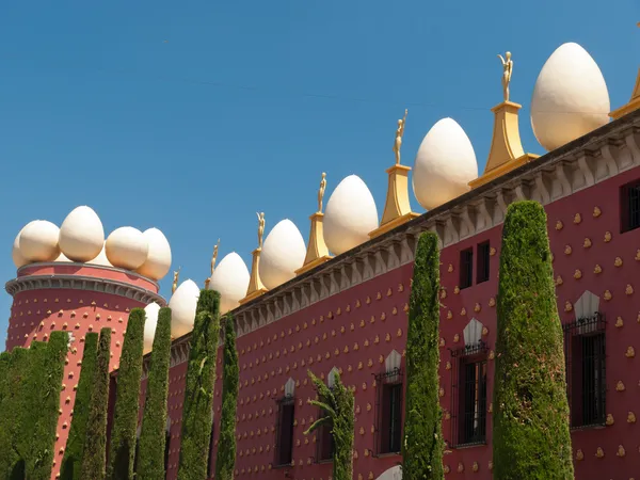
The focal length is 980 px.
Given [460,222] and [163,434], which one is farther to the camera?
[163,434]

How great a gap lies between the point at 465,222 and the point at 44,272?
72.4ft

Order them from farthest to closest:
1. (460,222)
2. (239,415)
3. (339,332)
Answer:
1. (239,415)
2. (339,332)
3. (460,222)

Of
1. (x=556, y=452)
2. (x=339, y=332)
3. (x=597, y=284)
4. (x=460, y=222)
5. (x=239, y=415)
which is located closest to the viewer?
(x=556, y=452)

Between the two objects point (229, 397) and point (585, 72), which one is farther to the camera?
point (229, 397)

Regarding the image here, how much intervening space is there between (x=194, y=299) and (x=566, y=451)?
22.4 m

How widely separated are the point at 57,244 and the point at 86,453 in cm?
1336

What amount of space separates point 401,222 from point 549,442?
31.0ft

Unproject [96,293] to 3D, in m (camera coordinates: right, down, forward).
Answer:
(-8.19, 1.97, 35.75)

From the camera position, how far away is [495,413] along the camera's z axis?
12312 millimetres

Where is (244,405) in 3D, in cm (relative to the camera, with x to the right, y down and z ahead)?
(-198, 436, 2564)

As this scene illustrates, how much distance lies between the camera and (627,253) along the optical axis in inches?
554

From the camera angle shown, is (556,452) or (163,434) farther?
(163,434)

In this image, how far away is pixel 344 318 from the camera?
70.9 feet

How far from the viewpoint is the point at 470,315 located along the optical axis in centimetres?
1728

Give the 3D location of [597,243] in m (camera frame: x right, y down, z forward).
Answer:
(4.19, 0.06, 14.70)

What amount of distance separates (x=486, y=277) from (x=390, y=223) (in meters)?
4.08

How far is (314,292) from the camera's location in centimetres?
2314

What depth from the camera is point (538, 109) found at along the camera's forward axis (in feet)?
55.8

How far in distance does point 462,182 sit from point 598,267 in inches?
202

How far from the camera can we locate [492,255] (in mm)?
16984

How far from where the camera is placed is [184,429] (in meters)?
20.7

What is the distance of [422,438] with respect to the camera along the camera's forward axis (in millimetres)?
14461
